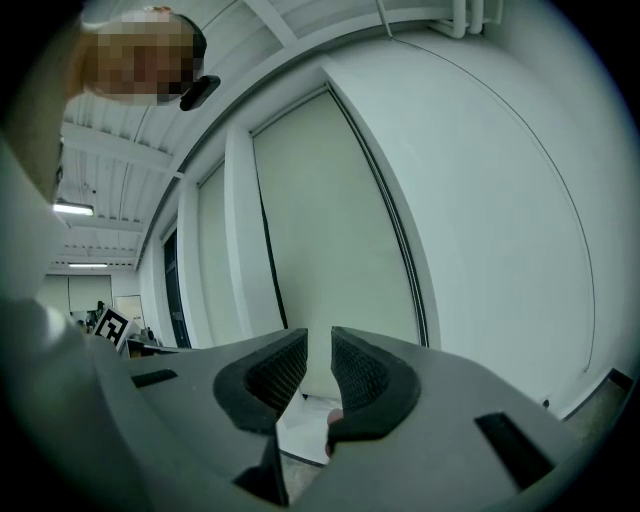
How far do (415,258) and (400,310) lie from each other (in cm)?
27.3

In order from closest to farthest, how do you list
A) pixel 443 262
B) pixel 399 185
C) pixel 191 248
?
pixel 443 262 < pixel 399 185 < pixel 191 248

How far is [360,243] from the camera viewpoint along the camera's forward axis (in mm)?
755

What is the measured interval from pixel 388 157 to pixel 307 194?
525mm

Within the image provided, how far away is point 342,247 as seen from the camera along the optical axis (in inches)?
31.20

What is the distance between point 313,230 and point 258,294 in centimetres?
47.5

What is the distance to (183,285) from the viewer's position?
1.151 m

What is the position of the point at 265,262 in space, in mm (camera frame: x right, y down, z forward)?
(-319, 54, 920)

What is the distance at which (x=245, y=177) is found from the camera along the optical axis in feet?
3.071

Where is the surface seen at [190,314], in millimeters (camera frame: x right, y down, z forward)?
(-1139, 550, 1085)

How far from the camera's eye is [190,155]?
1.248 meters

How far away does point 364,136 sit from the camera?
2.348 ft

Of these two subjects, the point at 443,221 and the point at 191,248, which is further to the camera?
the point at 191,248

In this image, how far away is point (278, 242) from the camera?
0.961 meters

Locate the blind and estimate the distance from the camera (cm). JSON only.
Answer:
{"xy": [331, 220], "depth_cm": 82.1}

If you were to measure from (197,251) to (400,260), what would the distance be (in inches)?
68.26

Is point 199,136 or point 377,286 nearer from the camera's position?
point 377,286

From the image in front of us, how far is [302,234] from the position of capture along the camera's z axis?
0.890 meters
